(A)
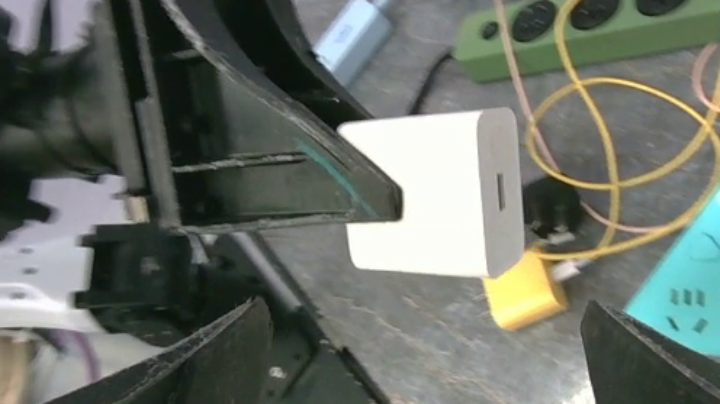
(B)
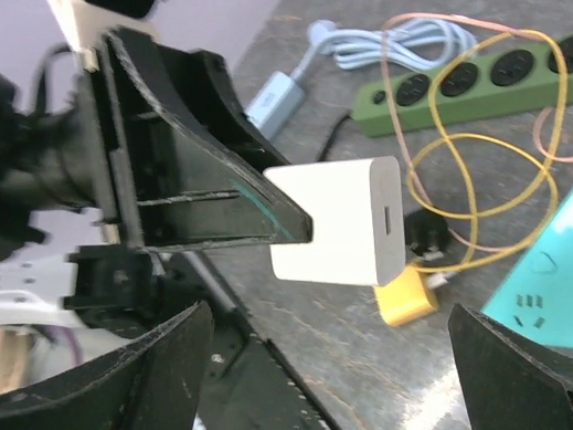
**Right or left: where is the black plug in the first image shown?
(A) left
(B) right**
B

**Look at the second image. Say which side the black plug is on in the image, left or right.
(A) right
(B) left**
A

